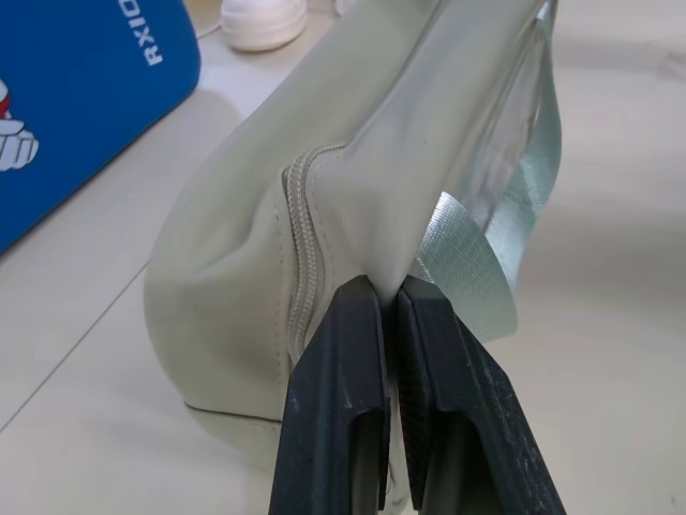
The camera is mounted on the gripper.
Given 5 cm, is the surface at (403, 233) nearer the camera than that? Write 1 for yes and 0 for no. 0
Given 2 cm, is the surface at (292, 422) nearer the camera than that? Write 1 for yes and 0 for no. 0
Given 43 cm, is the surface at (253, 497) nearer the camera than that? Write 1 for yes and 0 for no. 1
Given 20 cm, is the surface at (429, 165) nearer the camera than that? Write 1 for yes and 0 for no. 1
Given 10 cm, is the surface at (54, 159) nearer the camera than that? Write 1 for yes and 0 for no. 0
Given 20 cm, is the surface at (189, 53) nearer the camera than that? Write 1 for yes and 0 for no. 0
